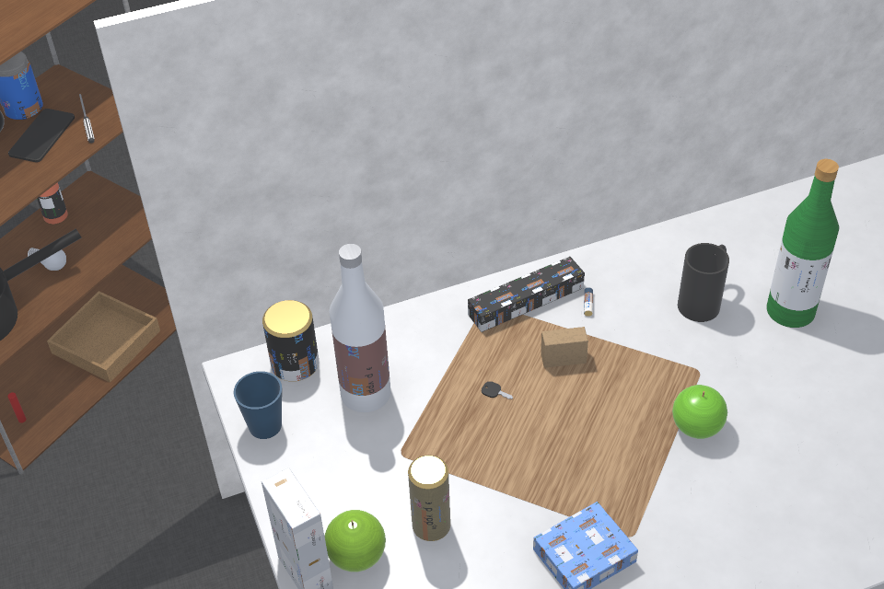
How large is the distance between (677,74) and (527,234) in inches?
16.18

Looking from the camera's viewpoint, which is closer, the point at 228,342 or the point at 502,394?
the point at 502,394

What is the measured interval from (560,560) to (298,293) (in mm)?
847

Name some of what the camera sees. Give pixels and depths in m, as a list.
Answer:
- bottle (805, 253): 1.890 m

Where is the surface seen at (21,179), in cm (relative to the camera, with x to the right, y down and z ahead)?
(-80.6, -22.0, 247.4)

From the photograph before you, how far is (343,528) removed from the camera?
1.693 m

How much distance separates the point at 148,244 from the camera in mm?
3207

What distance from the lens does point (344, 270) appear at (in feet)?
5.678

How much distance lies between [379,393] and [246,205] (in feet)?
1.498

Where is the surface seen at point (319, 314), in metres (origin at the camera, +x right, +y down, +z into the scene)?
(-0.229, 0.037, 2.406)

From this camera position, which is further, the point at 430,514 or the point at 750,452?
the point at 750,452

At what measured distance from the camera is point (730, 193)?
2.618 m

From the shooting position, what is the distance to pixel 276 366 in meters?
1.941

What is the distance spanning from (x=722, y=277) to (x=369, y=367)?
0.556 m

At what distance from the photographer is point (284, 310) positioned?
191.1 centimetres

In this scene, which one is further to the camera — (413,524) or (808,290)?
(808,290)

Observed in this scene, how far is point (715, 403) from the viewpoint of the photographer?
1.825 metres

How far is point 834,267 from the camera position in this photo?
2.093m
